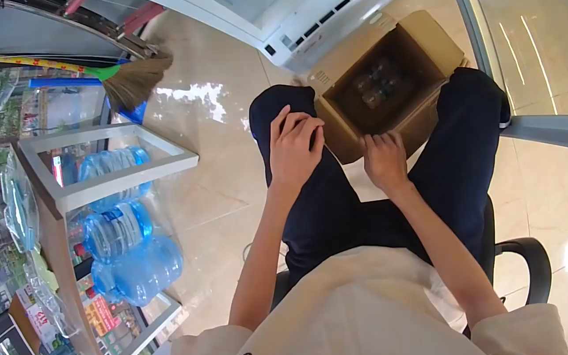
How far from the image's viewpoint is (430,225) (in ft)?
1.352

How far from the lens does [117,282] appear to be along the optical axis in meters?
1.007

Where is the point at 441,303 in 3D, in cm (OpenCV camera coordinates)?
(26.6, 22.2, 37.5)

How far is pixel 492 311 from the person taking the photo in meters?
0.252

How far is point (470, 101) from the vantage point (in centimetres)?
35.5

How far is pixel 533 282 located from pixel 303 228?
0.483 m

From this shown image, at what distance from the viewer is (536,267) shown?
1.042ft

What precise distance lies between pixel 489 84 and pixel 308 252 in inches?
18.29

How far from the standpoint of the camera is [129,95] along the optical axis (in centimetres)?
118.3

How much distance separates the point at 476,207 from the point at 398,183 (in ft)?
0.515

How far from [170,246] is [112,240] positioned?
32.4 cm

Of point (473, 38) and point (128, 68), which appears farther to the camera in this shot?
point (128, 68)

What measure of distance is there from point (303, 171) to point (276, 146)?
0.062 metres

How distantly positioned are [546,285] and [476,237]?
0.190 meters

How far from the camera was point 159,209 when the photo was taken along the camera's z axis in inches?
51.91

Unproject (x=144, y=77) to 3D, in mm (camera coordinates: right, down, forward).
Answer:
(-700, -477, 1135)

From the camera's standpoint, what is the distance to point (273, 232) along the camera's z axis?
445 millimetres

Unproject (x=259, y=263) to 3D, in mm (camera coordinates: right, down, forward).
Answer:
(-43, 137, 424)

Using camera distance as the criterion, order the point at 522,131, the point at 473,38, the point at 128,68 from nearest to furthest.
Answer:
the point at 522,131 < the point at 473,38 < the point at 128,68

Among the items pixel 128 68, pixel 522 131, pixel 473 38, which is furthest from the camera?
pixel 128 68

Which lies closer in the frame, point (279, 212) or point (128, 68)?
point (279, 212)

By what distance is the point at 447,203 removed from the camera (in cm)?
39.1

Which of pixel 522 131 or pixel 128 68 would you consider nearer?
pixel 522 131
